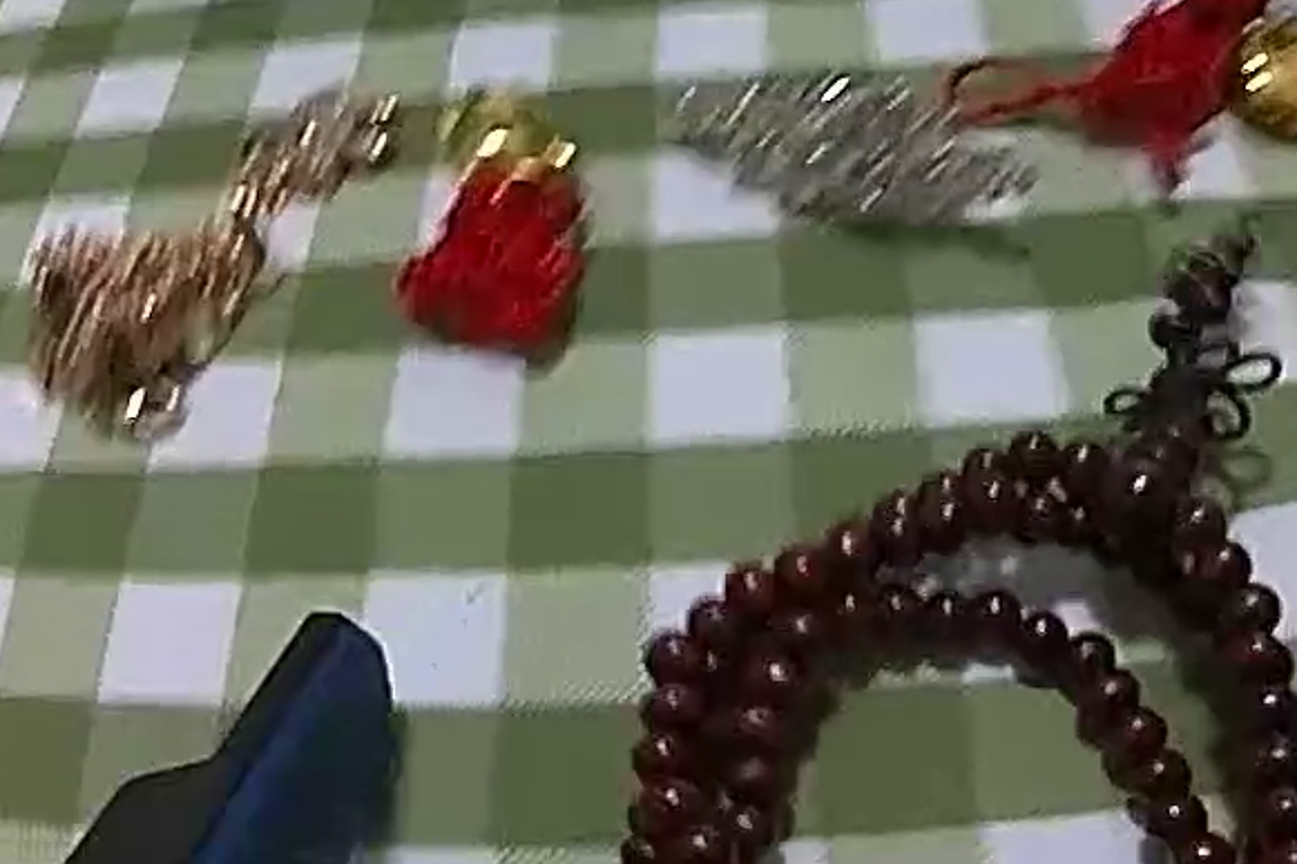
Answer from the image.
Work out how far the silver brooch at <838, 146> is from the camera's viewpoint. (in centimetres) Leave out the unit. 16.2
